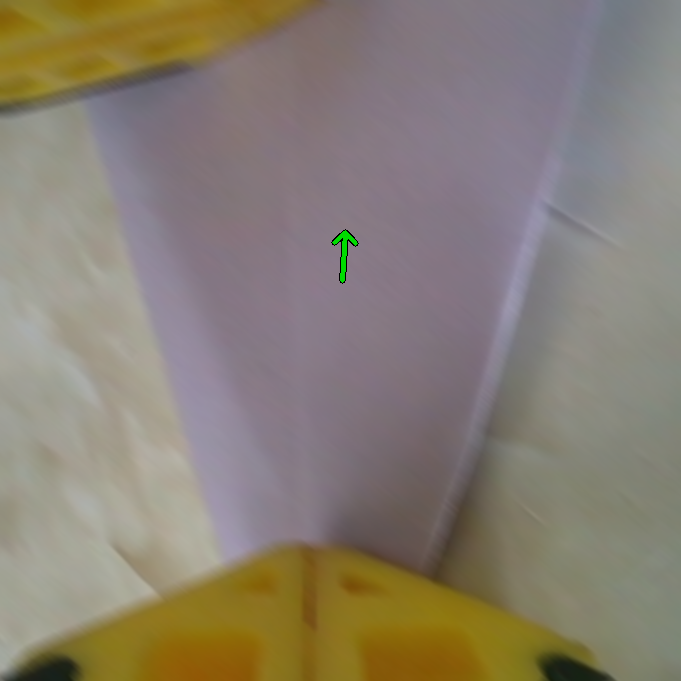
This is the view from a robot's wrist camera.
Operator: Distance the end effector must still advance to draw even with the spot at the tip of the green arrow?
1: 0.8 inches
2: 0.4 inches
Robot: 1
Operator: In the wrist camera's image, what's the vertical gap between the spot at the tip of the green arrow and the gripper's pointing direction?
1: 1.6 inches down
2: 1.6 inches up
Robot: 2
